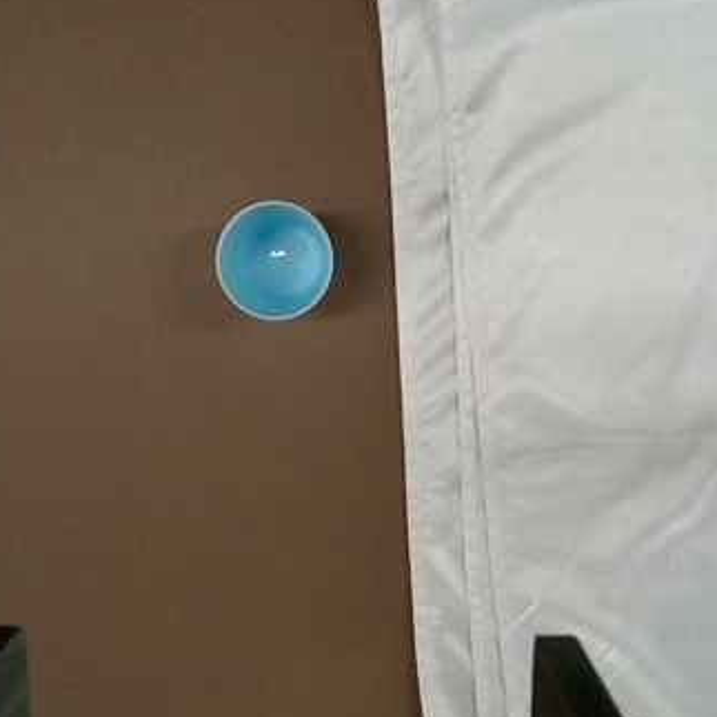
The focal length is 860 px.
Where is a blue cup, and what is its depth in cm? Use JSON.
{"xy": [276, 251], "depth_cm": 63.2}
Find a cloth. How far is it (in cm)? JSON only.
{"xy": [715, 167], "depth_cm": 61.8}
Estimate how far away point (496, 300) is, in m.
0.634
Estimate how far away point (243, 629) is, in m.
0.669
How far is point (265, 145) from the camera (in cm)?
63.4
